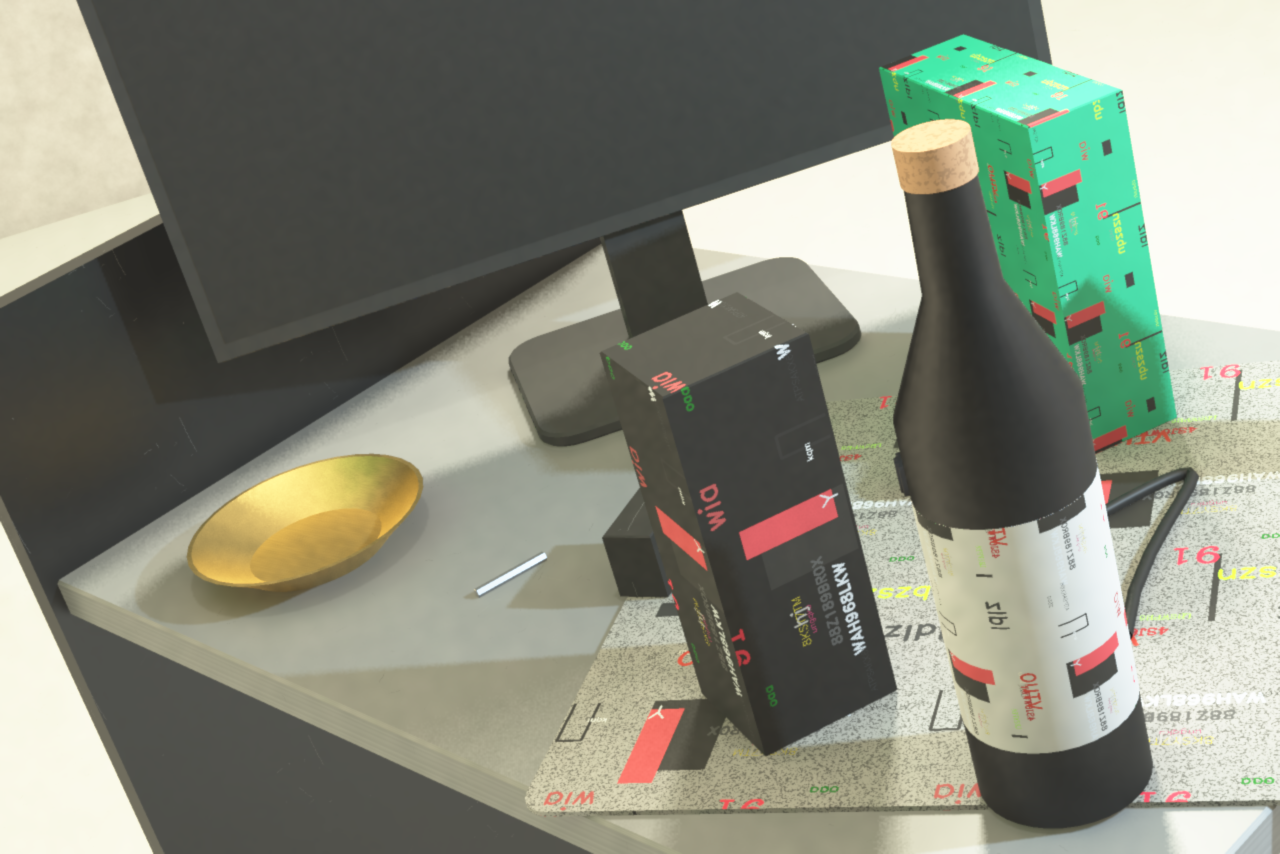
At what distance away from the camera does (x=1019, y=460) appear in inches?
31.75

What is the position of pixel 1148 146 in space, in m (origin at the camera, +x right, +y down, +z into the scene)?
(0.794, -0.438, 3.280)

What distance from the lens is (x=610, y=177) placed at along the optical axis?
1.349m

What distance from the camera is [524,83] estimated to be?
1313 mm

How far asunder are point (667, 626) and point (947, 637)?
26.1cm

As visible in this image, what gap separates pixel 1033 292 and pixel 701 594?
0.943 feet

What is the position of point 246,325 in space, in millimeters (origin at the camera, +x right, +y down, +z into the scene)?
(-250, -65, 1337)

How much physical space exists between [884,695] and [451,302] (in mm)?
633

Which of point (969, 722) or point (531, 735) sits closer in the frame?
point (969, 722)

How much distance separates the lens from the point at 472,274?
135.6cm

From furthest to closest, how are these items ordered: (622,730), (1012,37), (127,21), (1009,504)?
(1012,37) → (127,21) → (622,730) → (1009,504)

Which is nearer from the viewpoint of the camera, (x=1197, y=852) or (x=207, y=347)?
(x=1197, y=852)

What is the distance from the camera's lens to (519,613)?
45.89 inches

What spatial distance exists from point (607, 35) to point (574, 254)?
32.2cm

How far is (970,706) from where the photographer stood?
88.1 centimetres

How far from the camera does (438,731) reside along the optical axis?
3.549ft

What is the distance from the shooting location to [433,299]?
1526 mm
